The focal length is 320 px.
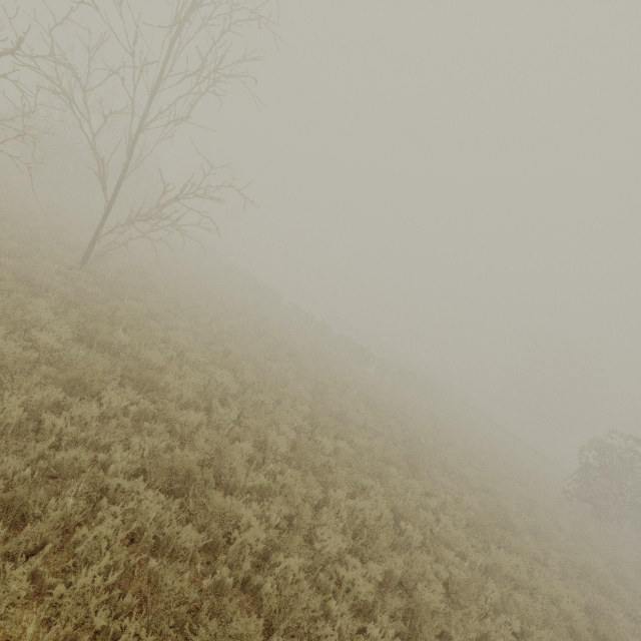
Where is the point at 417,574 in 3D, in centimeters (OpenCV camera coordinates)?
(184, 482, 609)

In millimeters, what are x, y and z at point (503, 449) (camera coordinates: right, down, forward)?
(14650, 10315, 25688)

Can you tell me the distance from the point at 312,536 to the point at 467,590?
12.8ft

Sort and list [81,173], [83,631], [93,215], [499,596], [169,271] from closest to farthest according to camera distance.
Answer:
[83,631] < [499,596] < [169,271] < [93,215] < [81,173]

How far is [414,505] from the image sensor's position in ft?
28.8

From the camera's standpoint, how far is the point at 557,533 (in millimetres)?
13367

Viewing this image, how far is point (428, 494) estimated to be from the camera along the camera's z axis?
1034 cm

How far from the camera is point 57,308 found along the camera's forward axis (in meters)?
8.04

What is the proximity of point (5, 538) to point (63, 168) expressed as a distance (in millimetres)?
26731

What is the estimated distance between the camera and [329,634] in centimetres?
413

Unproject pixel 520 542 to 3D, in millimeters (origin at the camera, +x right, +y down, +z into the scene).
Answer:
(5996, 6657, 9617)

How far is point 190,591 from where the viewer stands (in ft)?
11.7

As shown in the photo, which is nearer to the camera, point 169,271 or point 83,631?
point 83,631

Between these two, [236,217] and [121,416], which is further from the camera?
[236,217]

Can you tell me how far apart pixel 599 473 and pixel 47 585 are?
26322 mm

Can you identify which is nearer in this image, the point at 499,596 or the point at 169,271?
the point at 499,596

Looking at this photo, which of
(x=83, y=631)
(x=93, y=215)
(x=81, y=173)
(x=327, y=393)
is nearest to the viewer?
(x=83, y=631)

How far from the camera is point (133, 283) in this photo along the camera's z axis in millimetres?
12469

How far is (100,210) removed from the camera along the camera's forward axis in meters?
25.0

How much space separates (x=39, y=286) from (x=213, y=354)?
4937mm

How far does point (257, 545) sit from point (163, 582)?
5.89ft

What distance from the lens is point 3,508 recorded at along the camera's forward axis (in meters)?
3.76
